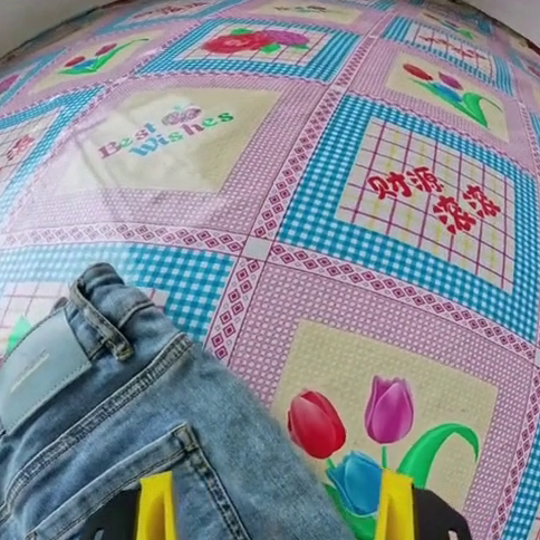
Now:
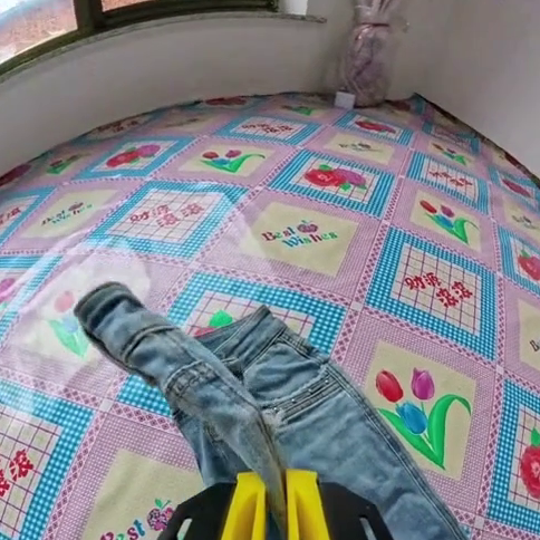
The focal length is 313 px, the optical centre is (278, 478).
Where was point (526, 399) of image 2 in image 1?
out of view
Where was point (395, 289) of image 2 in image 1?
[347, 201]
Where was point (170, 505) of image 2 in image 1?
out of view
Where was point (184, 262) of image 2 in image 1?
out of view
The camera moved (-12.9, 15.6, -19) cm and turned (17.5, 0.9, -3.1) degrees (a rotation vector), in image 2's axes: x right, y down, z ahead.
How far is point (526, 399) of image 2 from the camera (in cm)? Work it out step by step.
Same point in image 1: out of view, so can't triangulate
Estimated depth ≈ 42.2 cm
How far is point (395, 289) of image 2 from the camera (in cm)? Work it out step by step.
Same point in image 1: (347, 201)
Lens distortion: too large to triangulate
Estimated depth ≈ 44.0 cm
